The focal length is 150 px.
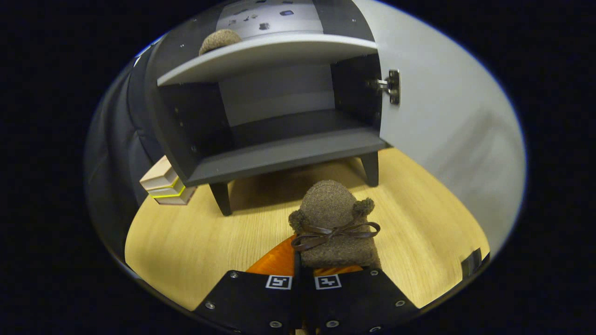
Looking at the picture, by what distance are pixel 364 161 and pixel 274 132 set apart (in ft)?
0.600

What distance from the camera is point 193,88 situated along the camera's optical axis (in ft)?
0.641

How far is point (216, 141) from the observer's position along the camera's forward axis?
30.3 cm

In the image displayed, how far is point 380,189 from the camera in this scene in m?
0.275

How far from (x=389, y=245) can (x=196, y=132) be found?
39.5cm

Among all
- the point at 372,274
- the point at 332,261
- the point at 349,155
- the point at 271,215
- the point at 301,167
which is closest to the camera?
the point at 372,274

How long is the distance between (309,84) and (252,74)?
0.165m

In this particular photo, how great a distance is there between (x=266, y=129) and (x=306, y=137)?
0.113 m

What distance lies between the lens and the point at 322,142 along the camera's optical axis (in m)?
0.219

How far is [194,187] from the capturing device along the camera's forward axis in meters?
0.334

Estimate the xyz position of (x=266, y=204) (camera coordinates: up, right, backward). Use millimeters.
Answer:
(-66, -69, -278)

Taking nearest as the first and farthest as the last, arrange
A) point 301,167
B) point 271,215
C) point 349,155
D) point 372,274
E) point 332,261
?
point 372,274 < point 332,261 < point 349,155 < point 271,215 < point 301,167

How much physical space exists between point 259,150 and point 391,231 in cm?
26.1

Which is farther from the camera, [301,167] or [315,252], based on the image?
[301,167]

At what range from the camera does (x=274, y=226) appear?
0.779ft

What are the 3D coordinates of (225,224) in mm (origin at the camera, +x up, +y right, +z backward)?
(-109, -145, -245)

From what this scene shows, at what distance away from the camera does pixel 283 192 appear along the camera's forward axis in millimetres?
296

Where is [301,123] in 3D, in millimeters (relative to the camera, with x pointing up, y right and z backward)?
(122, -2, -311)

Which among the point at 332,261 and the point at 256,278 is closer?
the point at 256,278

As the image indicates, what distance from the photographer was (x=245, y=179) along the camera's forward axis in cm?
34.1

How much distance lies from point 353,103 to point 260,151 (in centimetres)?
24.1

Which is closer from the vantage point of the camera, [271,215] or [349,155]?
[349,155]

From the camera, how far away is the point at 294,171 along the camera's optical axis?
1.130ft
